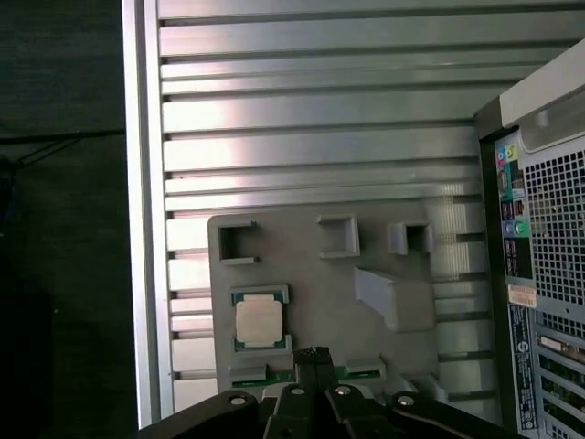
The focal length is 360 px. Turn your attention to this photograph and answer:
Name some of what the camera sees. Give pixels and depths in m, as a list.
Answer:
- tray [311,265]: 0.358 m
- case wall [540,239]: 0.302 m
- cpu [259,321]: 0.339 m

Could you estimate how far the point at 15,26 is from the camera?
123.1 centimetres

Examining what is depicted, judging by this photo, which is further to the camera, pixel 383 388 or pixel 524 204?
pixel 383 388

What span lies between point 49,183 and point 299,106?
1152 millimetres

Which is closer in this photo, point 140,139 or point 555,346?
point 555,346

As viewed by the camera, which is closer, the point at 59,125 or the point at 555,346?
the point at 555,346

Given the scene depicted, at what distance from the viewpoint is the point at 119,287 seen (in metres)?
1.171

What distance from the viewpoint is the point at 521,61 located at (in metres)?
0.377

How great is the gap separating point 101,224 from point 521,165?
3.938 ft

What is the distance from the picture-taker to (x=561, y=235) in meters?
0.278

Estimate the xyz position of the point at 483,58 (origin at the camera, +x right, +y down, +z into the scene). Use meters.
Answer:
(0.203, -0.172, 0.376)

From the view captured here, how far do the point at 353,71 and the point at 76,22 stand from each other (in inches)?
50.82

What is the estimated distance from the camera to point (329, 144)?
36.9cm

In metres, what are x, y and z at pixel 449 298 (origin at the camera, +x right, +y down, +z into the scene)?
(0.160, 0.076, 0.365)

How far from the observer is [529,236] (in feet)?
1.028

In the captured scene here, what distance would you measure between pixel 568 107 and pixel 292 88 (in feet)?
0.771

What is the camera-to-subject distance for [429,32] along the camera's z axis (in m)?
0.376

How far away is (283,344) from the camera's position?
0.343 metres
